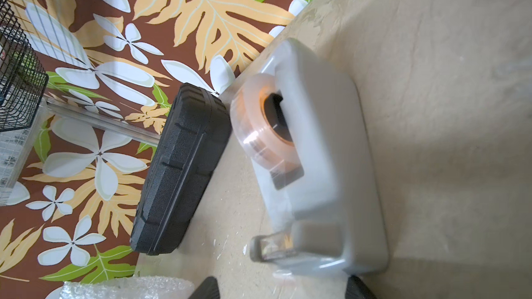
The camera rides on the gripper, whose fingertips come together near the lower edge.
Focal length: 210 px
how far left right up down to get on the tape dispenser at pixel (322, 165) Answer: 1.7 centimeters to the right, then 5.0 centimeters up
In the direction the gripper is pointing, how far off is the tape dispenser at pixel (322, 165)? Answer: About 1.8 centimeters
